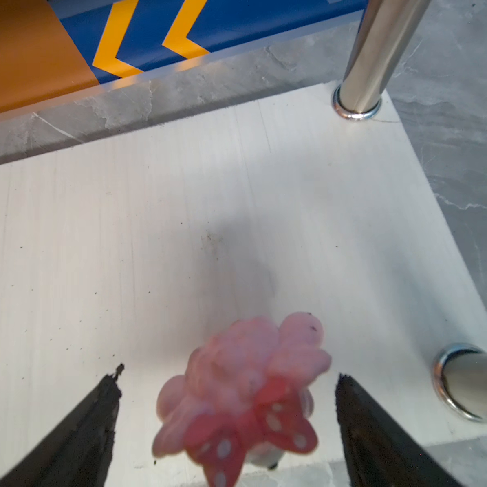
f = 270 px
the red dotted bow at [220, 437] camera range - 7.9 centimeters
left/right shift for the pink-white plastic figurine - 0.3 centimeters right
